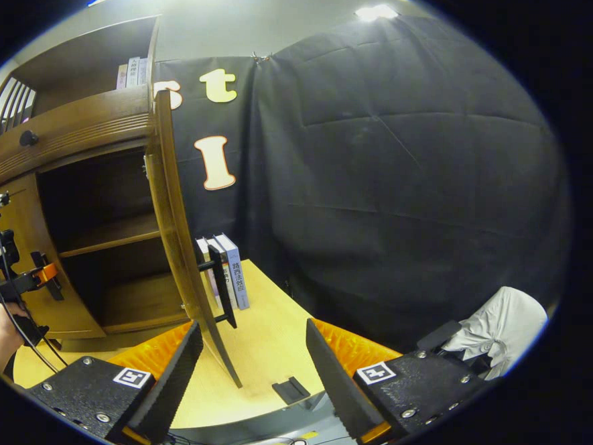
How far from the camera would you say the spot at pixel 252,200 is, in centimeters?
112.7
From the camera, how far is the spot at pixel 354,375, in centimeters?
7.2
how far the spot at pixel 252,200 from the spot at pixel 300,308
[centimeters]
71.8
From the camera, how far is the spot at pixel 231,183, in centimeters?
105.8
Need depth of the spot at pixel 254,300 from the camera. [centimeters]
64.8
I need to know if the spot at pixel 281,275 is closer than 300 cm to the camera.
yes
